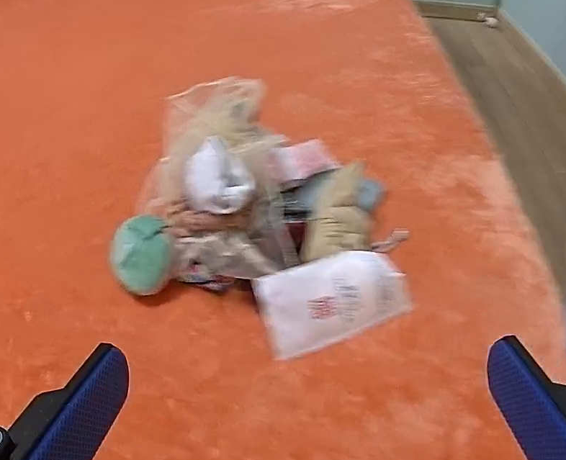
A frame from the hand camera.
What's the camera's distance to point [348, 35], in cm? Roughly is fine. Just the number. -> 68
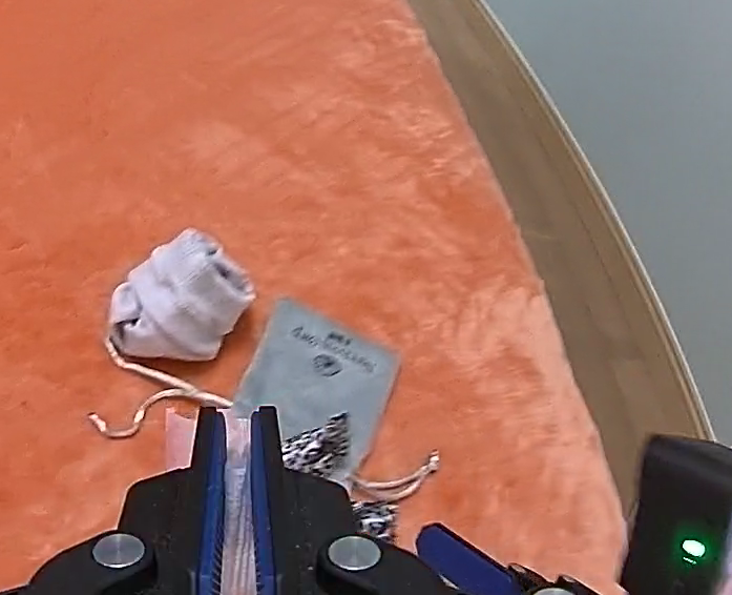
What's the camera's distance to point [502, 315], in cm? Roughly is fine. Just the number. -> 43
